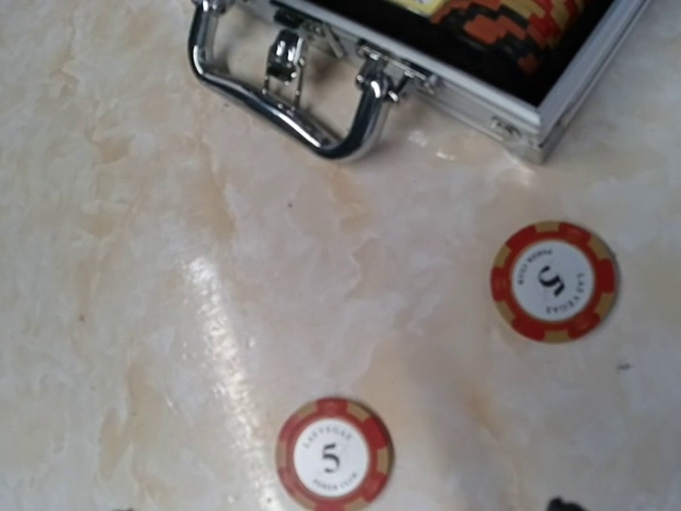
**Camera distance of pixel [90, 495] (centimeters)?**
~20.2 centimeters.

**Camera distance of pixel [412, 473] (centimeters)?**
~16.9 centimeters.

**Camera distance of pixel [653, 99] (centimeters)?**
~17.5 centimeters.

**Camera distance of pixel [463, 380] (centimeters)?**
~17.2 centimeters.

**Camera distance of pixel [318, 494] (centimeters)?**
~17.4 centimeters.

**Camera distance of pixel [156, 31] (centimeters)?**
~26.0 centimeters.

